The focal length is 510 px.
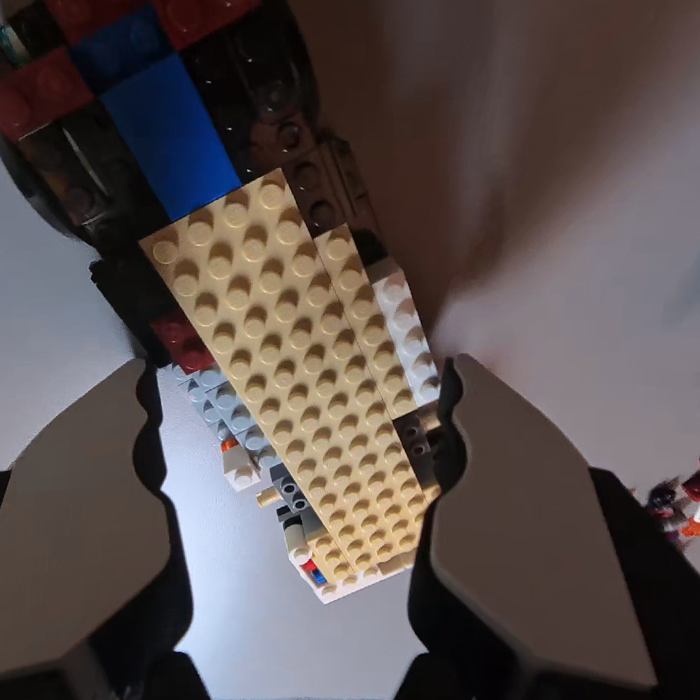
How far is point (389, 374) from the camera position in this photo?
0.442 ft

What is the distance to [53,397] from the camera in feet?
0.444

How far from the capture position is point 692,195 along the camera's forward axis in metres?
0.151

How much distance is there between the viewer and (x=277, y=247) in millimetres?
110

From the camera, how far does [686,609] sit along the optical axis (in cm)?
6.8

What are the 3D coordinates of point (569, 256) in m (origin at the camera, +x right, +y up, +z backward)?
(0.060, 0.025, -0.152)

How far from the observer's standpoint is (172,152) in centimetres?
9.5

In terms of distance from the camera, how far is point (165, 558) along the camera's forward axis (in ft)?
0.222

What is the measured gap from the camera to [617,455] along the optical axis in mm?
203

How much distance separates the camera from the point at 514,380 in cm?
17.2
